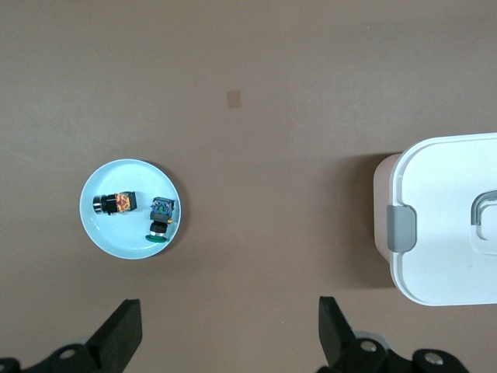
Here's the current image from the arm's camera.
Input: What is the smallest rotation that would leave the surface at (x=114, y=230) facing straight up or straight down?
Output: 0°
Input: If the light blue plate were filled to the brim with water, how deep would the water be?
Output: 0.016 m
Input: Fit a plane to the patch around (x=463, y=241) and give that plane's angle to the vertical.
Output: 88°
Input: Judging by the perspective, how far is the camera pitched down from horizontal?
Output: 84°
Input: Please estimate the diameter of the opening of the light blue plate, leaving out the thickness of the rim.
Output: 0.176 m
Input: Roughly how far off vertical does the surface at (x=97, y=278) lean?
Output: 90°
